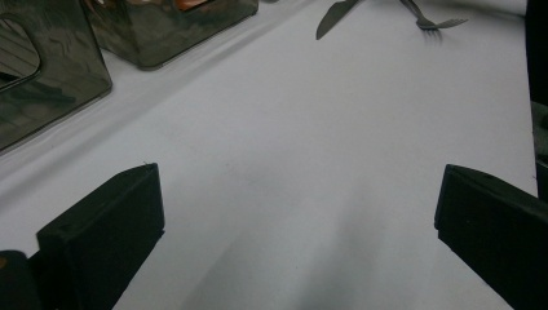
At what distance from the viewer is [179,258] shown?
0.124 m

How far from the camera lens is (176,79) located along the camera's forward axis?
0.675ft

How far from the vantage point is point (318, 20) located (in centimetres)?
29.7

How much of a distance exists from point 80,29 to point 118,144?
0.066 meters

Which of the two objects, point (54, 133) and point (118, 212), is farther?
point (54, 133)

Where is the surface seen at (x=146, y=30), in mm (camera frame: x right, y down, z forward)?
(-86, -85, 189)

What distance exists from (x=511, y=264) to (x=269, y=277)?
87mm

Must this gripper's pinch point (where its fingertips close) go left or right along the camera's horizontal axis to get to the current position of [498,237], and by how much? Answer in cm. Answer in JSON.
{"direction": "right", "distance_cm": 4.3}

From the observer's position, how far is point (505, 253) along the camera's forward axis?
0.208 ft

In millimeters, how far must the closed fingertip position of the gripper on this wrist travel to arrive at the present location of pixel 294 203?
40

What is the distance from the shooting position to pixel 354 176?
166 millimetres

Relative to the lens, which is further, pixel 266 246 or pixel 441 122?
pixel 441 122

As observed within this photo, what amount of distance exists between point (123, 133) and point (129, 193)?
4.46 inches

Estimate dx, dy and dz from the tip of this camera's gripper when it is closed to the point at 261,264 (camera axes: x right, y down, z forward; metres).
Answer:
(-0.015, 0.042, 0.013)

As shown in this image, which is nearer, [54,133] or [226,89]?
[54,133]

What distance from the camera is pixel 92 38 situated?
0.161 metres

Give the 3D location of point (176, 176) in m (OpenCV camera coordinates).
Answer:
(-0.053, 0.012, 0.152)

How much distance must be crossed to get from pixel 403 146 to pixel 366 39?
0.145 meters

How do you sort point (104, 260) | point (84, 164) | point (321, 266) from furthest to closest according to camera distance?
point (84, 164)
point (321, 266)
point (104, 260)

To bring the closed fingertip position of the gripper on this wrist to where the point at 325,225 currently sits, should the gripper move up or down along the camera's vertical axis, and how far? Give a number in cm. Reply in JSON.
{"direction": "down", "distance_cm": 2.8}

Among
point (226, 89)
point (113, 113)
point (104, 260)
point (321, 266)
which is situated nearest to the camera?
point (104, 260)

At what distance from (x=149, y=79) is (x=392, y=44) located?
22.9 centimetres

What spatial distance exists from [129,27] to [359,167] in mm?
173

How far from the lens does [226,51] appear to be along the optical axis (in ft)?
0.780

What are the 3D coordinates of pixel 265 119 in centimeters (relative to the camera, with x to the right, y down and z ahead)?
(-0.6, -2.4, 18.9)

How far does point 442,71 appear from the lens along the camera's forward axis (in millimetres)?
255

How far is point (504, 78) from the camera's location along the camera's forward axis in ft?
0.854
